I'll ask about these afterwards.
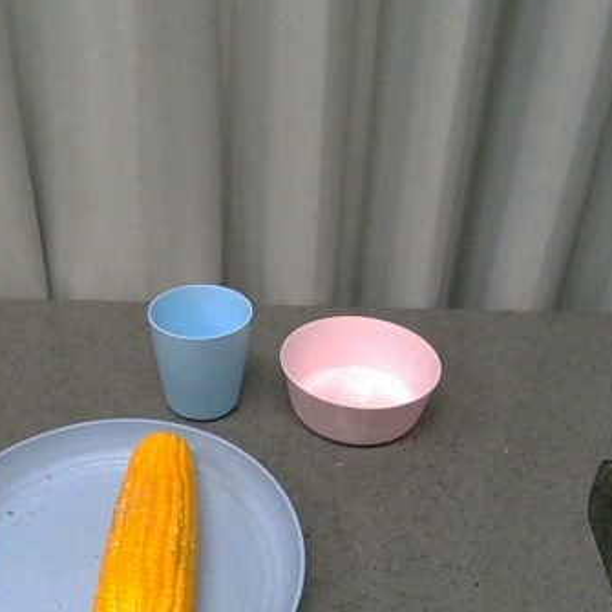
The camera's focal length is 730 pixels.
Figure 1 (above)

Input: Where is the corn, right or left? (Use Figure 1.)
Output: left
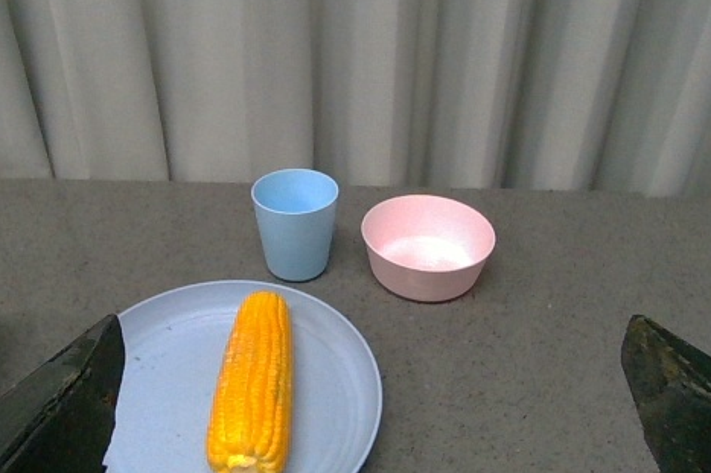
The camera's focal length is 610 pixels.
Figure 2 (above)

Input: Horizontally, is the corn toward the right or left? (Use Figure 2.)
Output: left
